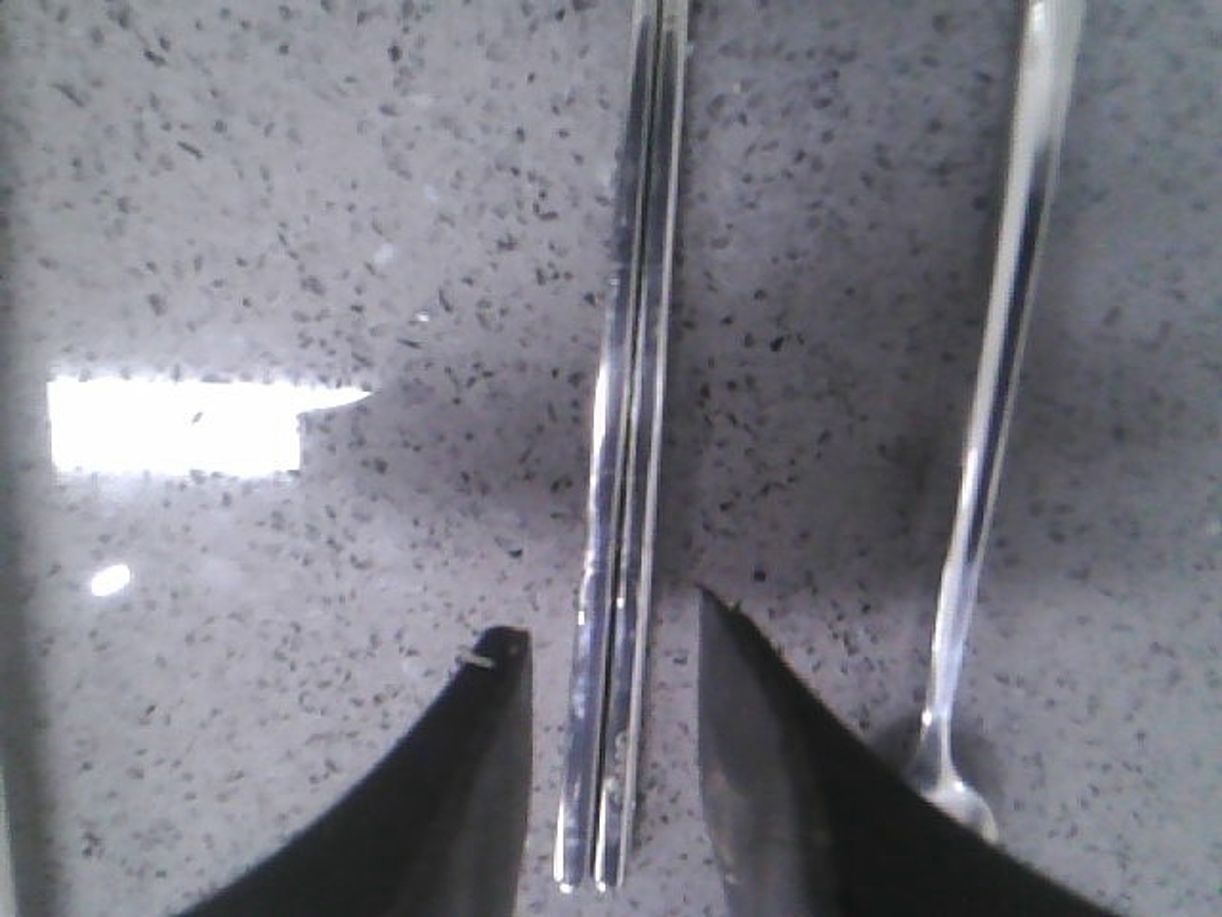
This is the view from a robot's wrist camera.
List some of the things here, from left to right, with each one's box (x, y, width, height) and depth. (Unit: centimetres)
metal chopstick: [554, 0, 105, 890], 17.3 cm
metal chopstick: [594, 0, 95, 888], 16.6 cm
metal spoon: [907, 0, 178, 841], 14.9 cm

